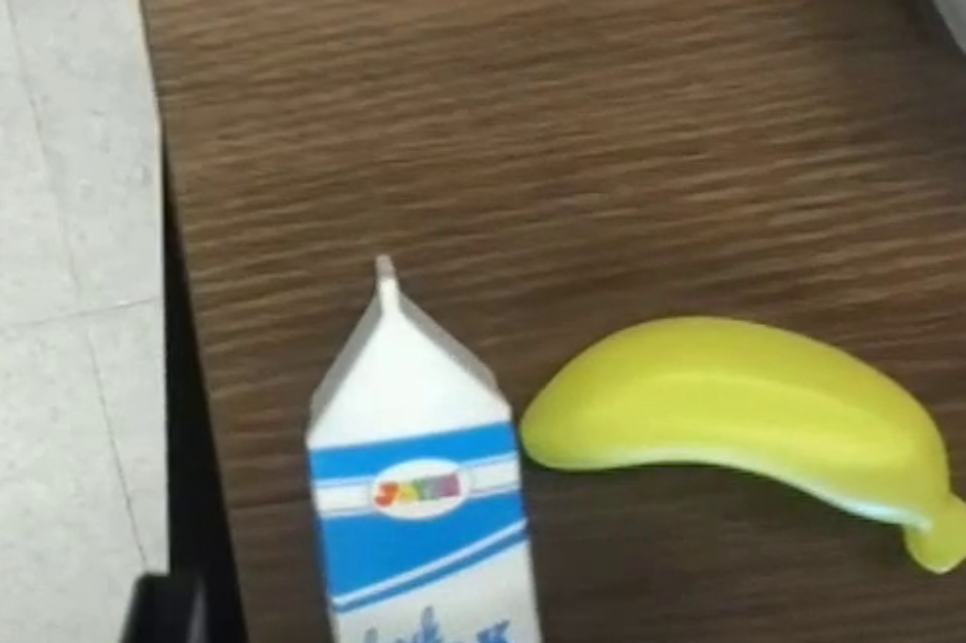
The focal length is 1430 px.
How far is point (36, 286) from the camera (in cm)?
103.9
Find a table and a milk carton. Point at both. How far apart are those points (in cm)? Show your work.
Table: at (497, 57), depth: about 29.7 cm
Milk carton: at (437, 604), depth: about 27.5 cm
Gap in the image plane: about 11.2 cm
Depth gap = 29.7 - 27.5 = 2.2 cm
Distance = sqrt(gap in the image plane^2 + depth gap^2) = sqrt(11.2^2 + 2.2^2) = 11.4 cm
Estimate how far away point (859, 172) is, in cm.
30.2
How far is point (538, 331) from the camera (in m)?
0.310
